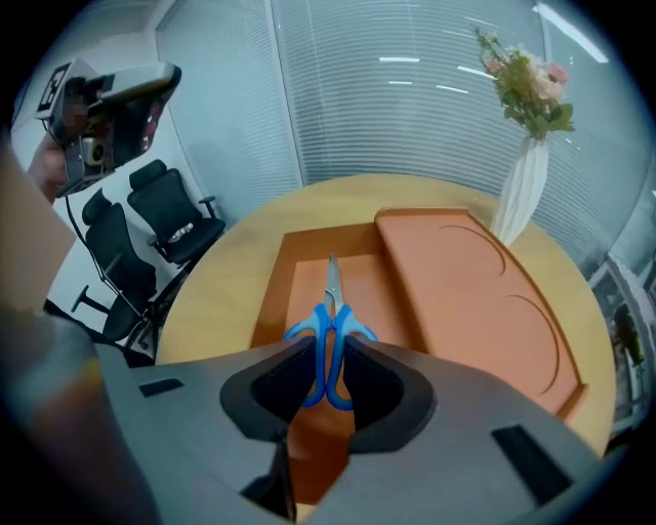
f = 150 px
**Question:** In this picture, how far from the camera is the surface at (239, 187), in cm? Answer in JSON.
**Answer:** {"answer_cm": 97.5}

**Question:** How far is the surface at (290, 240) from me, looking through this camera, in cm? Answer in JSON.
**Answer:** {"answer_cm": 20.5}

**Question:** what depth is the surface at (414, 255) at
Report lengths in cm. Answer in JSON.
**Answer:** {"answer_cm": 14.0}

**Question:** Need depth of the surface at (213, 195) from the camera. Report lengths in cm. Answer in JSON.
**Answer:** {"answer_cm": 112.9}

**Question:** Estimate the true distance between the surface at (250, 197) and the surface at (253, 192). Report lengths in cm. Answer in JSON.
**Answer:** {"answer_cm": 6.5}

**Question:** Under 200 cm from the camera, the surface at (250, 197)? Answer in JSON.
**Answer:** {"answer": true}

